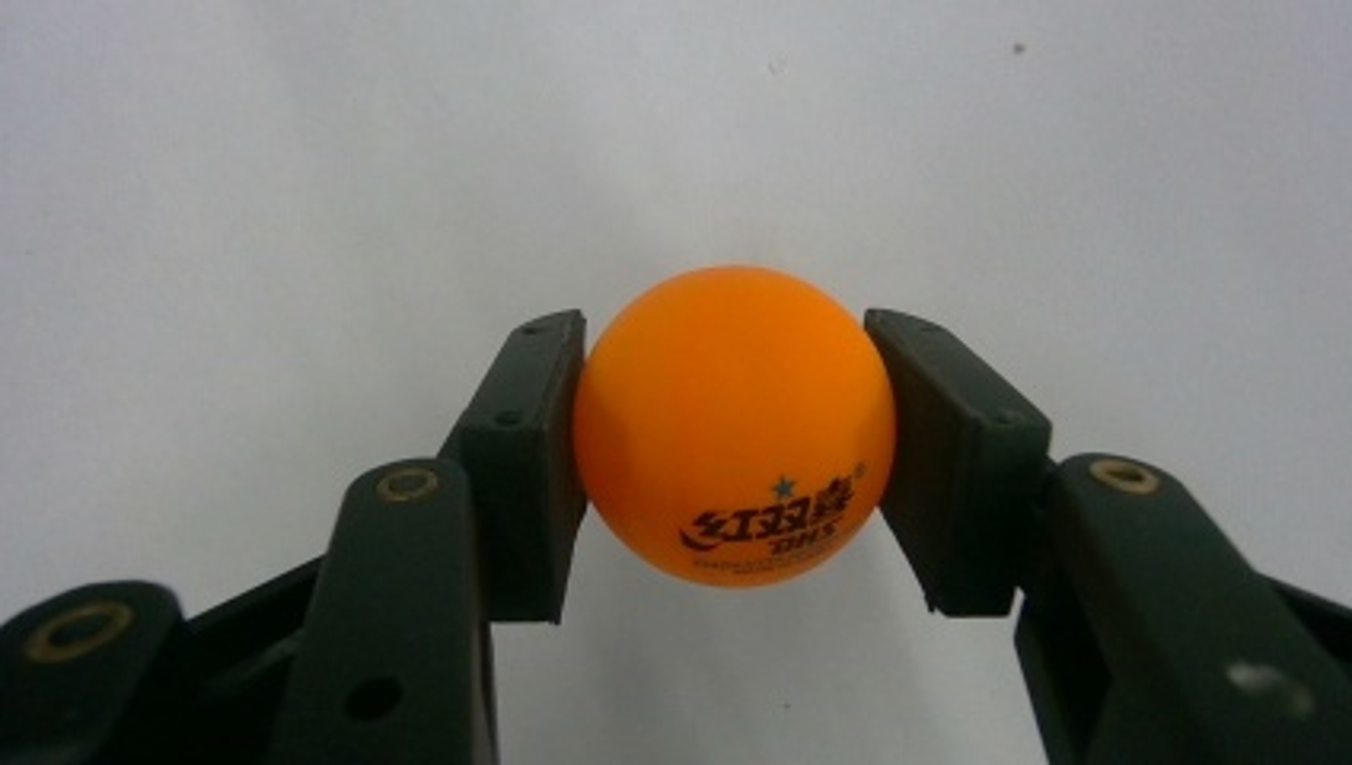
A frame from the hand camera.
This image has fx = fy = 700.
Would you mind estimating how wide the ping-pong ball is, in cm? Digits only. -> 4.1
